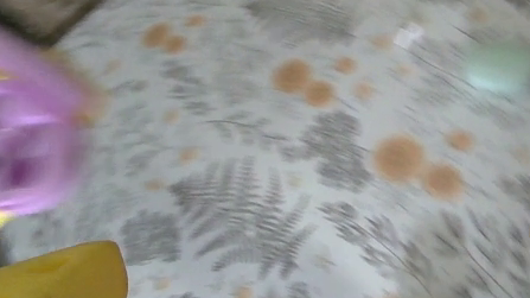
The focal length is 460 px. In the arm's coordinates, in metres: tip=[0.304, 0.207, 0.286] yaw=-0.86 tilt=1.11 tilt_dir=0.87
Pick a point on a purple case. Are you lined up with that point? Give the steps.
Purple case: at (8, 139)
Where the gripper would land if lowered vertically: below the picture
Gap right in the picture ~ -0.120 m
Gap up in the picture ~ 0.054 m
Picture right, in the arm's axes = (cos(yaw), sin(yaw)) = (cos(-0.86), sin(-0.86)) = (0.652, -0.758)
Picture up, in the arm's axes = (-sin(yaw), cos(yaw)) = (0.758, 0.652)
Move = gap right * picture right + gap up * picture up = -0.120 * (0.652, -0.758) + 0.054 * (0.758, 0.652) = (-0.037, 0.126) m
Goal = tip + move = (0.304, 0.207) + (-0.037, 0.126) = (0.267, 0.333) m
Distance to move = sqrt((-0.037)**2 + 0.126**2) = 0.131 m
Lined up (within 0.02 m)? 0.131 >= 0.02, so no
